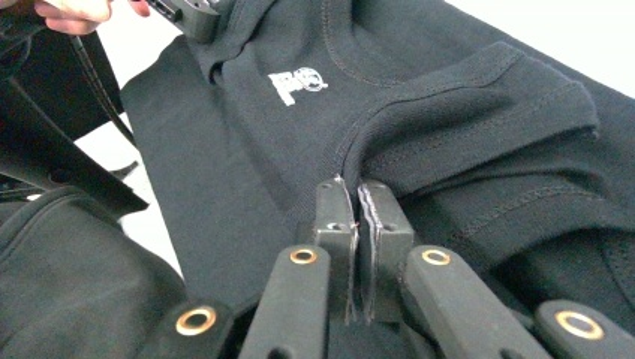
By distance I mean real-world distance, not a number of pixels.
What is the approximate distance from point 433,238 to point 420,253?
3.6 cm

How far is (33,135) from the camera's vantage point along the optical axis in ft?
1.179

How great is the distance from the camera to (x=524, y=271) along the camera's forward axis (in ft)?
0.310

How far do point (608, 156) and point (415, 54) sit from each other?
101 millimetres

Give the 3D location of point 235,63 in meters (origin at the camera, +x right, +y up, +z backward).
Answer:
(-0.048, 0.068, -0.191)

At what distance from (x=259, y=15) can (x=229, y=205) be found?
114mm

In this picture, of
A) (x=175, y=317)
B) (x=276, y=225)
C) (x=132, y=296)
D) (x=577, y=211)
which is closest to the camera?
(x=175, y=317)

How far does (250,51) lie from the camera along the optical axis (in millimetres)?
190

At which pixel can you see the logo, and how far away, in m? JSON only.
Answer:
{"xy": [295, 83], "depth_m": 0.174}

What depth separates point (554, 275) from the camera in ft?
0.296

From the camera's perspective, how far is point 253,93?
0.181 metres

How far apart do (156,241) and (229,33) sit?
0.190 metres

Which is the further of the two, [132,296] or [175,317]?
[132,296]

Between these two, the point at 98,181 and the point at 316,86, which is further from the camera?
the point at 98,181

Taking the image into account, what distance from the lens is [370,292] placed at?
7.9 cm

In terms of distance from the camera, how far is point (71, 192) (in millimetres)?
301

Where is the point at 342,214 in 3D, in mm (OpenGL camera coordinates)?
(7, -9, -85)

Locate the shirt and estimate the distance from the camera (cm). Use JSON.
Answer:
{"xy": [450, 90], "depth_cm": 10.9}

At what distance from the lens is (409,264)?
0.226 ft
